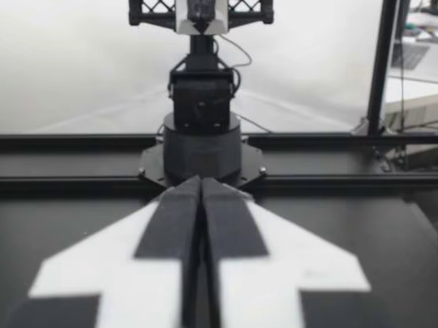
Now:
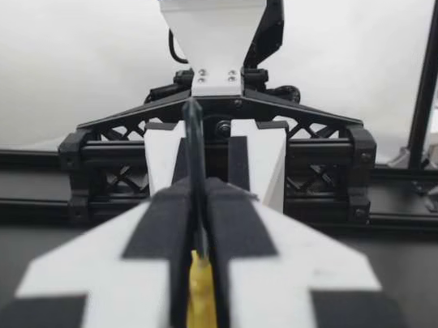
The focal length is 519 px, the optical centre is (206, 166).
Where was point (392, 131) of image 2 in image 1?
[354, 103]
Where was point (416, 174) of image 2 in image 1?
[374, 140]
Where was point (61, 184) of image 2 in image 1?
[71, 162]
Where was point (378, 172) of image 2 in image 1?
[341, 140]
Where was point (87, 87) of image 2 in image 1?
[86, 75]
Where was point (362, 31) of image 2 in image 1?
[324, 17]
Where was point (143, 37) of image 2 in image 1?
[133, 29]
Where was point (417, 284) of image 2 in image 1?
[367, 229]
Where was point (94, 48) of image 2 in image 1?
[91, 41]
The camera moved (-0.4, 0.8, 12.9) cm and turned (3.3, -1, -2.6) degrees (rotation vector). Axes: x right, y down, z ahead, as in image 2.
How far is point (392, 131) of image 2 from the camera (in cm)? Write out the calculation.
In image 1: (354, 103)
Lens distortion: small
Without the rotation = (354, 103) rotated by (-3.3, 1, 2.6) degrees = (365, 140)
Disparity in x = 365 - 392 = -27 px
Pixels from centre = 365 - 206 = 159 px
Depth = (focal length * move right - pixels from centre * move ahead) / disparity = (519 * (-0.4) - 159 * 12.9) / (-27) = (-207.6 - 2051.1) / (-27) = -2258.7 / (-27) = 83.7 cm
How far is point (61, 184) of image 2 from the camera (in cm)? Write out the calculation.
In image 1: (71, 162)
Lens distortion: small
Without the rotation = (71, 162) rotated by (-3.3, 1, 2.6) degrees = (80, 186)
Disparity in x = 80 - 61 = 19 px
Pixels from centre = 80 - 206 = -126 px
Depth = (focal length * move right - pixels from centre * move ahead) / disparity = (519 * (-0.4) - (-126) * 12.9) / 19 = (-207.6 - (-1625.4)) / 19 = 1417.8 / 19 = 74.6 cm
